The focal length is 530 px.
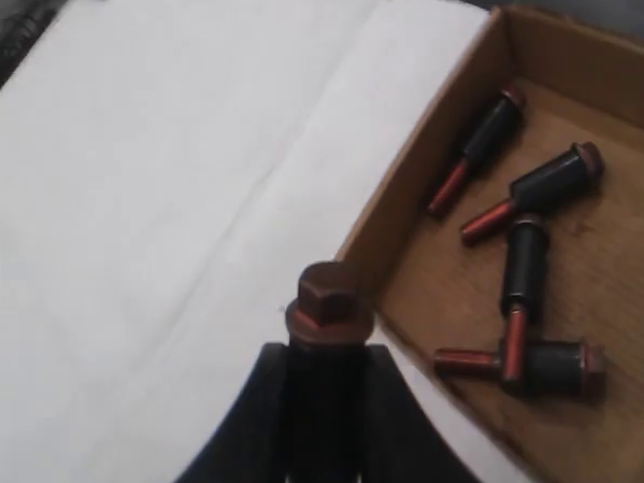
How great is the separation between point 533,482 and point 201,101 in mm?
335

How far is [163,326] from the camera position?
34.7 centimetres

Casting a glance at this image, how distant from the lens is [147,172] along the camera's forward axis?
0.410 metres

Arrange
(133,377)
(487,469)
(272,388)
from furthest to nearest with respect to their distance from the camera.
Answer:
1. (133,377)
2. (487,469)
3. (272,388)

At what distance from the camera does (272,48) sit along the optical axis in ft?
1.325

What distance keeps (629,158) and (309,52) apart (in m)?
0.224

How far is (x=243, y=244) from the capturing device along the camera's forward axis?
0.345 m

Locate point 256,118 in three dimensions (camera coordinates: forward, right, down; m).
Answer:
(0.383, -0.047, -0.088)

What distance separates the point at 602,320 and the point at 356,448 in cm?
18.6

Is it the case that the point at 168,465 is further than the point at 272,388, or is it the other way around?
the point at 168,465

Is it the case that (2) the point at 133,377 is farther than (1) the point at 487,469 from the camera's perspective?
Yes

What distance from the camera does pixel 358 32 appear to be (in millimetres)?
370

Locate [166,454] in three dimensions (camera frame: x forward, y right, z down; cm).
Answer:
(31.2, -8.8, 12.0)

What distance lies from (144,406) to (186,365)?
1.36 inches

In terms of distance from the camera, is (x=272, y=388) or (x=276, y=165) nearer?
(x=272, y=388)

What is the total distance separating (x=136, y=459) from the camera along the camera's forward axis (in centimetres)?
31.8

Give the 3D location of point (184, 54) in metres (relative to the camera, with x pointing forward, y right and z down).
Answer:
(0.448, -0.115, -0.157)

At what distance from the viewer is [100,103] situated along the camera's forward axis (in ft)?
1.548

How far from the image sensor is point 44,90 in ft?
1.703

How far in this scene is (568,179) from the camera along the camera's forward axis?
264mm

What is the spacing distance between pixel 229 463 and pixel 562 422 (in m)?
0.203

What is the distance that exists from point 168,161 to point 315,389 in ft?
1.100

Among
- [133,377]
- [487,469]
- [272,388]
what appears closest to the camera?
[272,388]
